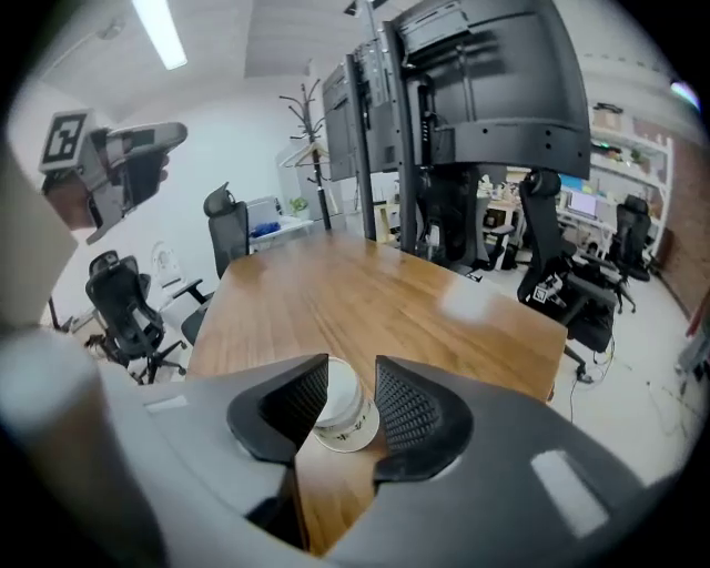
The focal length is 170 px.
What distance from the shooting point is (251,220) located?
3.385 feet

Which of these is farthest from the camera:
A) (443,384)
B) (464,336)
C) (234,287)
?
(234,287)

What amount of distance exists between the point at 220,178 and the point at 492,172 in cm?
343.9

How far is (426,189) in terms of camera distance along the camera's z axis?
3.105 feet

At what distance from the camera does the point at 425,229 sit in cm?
101.2

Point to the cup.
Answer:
[338, 408]

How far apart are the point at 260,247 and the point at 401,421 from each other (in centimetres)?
123.2

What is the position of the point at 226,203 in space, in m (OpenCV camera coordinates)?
(-0.731, -0.430, 0.767)

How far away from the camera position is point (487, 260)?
33.09 inches

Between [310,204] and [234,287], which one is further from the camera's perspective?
[310,204]

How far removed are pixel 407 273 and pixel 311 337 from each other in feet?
0.83

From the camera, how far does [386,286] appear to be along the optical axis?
34.3 cm

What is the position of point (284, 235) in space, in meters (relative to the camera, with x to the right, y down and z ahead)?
(-0.515, -0.316, 1.148)

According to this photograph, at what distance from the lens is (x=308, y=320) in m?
0.29

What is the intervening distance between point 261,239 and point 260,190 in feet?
3.83

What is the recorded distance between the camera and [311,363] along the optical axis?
9.5cm

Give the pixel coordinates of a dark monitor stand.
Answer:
(476, 100)

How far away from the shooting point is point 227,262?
0.90 meters

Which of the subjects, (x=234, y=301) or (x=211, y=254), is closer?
(x=234, y=301)
